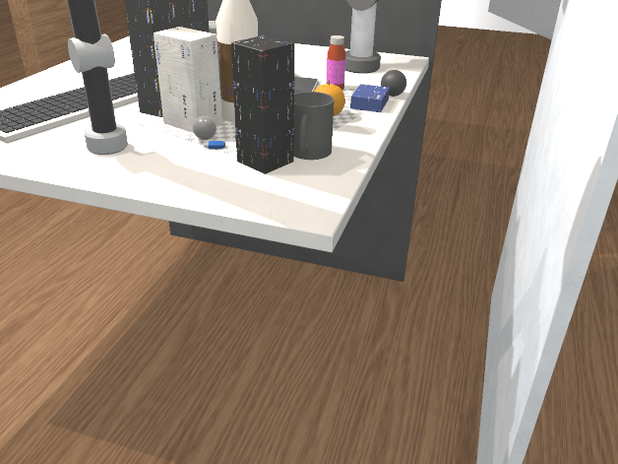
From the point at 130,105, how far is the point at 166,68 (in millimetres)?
192

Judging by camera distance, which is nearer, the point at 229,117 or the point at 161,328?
the point at 229,117

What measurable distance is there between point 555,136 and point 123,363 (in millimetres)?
1238

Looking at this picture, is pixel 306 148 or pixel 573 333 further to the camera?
pixel 573 333

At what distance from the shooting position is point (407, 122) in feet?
5.529

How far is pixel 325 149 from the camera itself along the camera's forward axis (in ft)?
3.293

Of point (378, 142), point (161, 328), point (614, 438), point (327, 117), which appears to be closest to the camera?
point (327, 117)

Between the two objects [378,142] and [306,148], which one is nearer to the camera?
[306,148]

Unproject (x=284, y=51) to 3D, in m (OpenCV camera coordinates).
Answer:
(-0.036, -0.272, 0.881)

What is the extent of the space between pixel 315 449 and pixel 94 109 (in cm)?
91.5

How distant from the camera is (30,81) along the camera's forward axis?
1.333m

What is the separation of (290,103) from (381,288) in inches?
43.69

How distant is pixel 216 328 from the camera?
175.0cm

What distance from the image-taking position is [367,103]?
47.43 inches

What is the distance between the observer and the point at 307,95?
1.018 metres

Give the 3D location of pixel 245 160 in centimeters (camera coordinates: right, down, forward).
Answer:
(-10.6, -12.0, 97.2)

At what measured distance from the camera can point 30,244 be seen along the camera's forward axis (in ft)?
6.928

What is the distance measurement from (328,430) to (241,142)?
81.3cm

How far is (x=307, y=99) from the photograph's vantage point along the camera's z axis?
1.022 m

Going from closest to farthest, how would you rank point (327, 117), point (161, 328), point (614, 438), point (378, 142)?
point (327, 117)
point (378, 142)
point (614, 438)
point (161, 328)

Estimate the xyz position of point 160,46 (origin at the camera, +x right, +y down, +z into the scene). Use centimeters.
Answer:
(-26.5, -33.1, 104.4)

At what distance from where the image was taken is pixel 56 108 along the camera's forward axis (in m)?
1.142

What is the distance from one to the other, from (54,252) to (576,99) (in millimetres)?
1785
